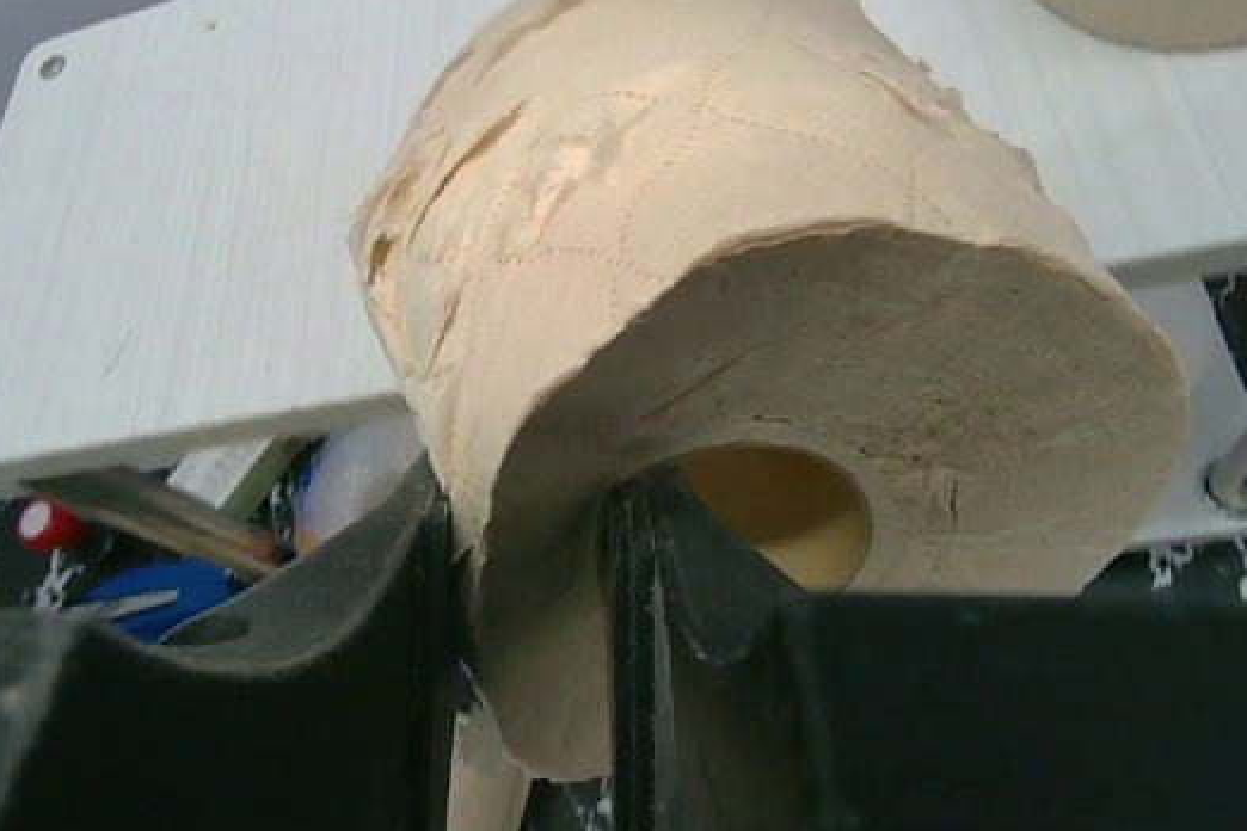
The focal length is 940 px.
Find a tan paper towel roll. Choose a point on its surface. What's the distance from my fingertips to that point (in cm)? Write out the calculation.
Where the fingertips would meet: at (547, 454), depth ≈ 14.9 cm
Tan paper towel roll: at (679, 218), depth ≈ 10.5 cm
Forward = object depth - fingertip depth = 10.5 - 14.9 = -4.4 cm
Right of the fingertips ≈ 1.7 cm
Down from the fingertips ≈ -3.1 cm
Total distance = √(forward² + right² + down²) = √((-4.4)² + 1.7² + (-3.1)²) = 5.6 cm
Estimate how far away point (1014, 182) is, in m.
0.122
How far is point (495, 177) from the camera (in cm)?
12.8
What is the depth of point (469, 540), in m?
0.116
